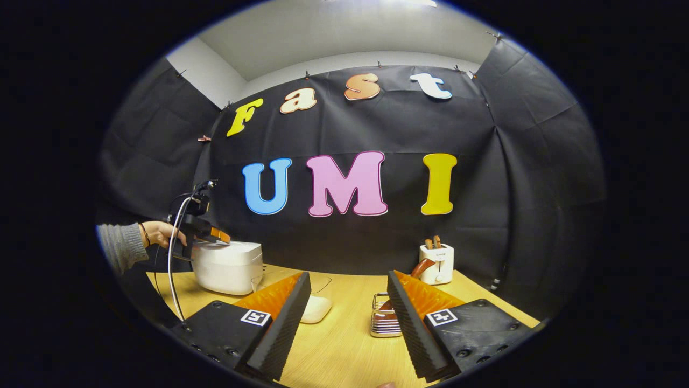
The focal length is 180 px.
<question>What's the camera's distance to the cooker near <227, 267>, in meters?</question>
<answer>0.388 meters</answer>
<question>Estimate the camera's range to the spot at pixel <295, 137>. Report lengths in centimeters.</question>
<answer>80.4 centimeters</answer>
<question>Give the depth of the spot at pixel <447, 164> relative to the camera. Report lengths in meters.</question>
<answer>0.670 meters</answer>
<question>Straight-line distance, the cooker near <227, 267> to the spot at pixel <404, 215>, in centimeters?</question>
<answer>70.0 centimeters</answer>
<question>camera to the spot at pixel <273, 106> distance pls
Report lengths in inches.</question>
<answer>34.2 inches</answer>
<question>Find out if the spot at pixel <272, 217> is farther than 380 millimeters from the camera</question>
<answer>yes</answer>
